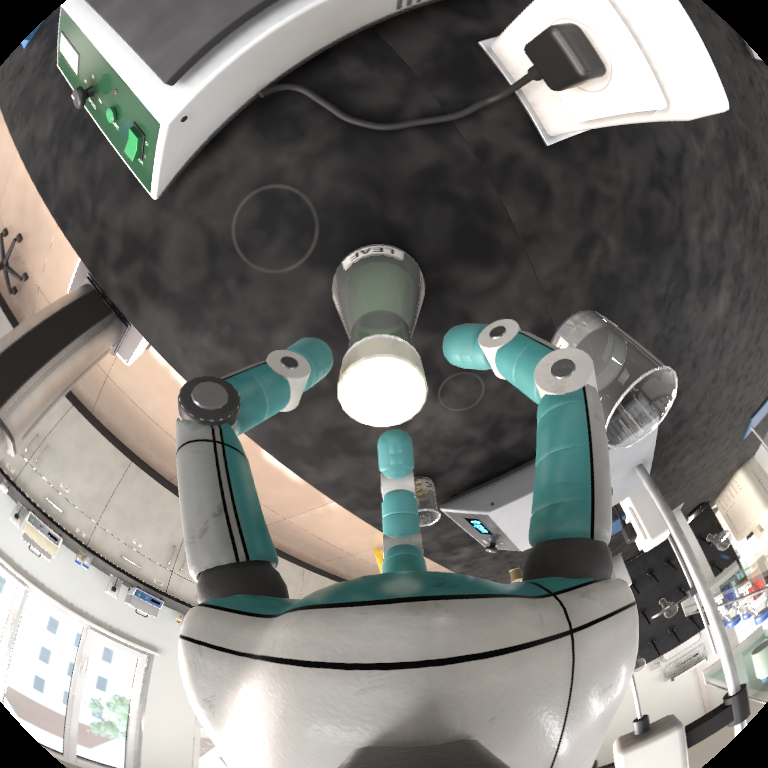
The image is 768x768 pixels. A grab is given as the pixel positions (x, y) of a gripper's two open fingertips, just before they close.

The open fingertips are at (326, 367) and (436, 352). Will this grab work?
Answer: Yes

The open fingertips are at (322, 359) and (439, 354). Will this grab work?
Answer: Yes

